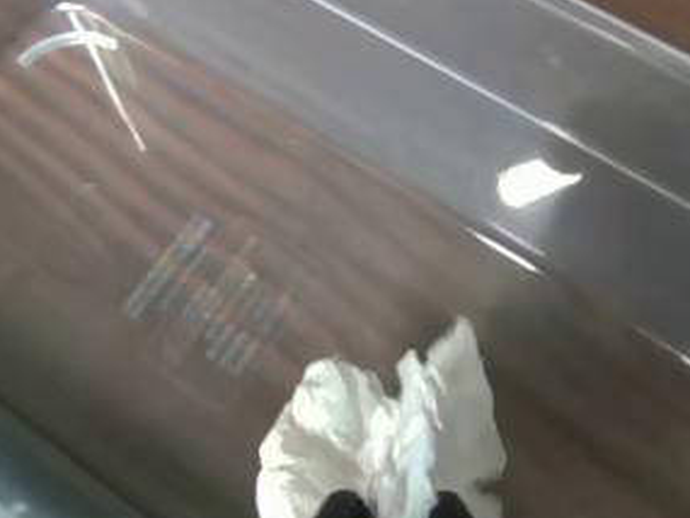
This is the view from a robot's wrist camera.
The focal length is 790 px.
How much distance separates the camera from point <187, 311> in cm? No need to be exact. Leave out the unit. -> 22
What depth does the camera see point <676, 211> at in cm? No need to be exact. Leave out the unit. -> 16
how far apart point <90, 463> and point <110, 78>
Report lengths in cm. No need to be exact. Leave out the unit. -> 12
Which sits closer to the camera, point <90, 463> or point <485, 85>, in this frame? -> point <485, 85>
What's the z-distance of point <110, 78> from the camera in cm? No need to be exact. Leave out the unit. -> 25
Tell me how far it is between point <504, 248> and point <676, 211>. Report lengths in cm. No need to be exact. Leave out the unit. -> 6
Estimate the camera's range to point <504, 248>. Report lengths in cm. No need to be exact. Leave out the unit. -> 22
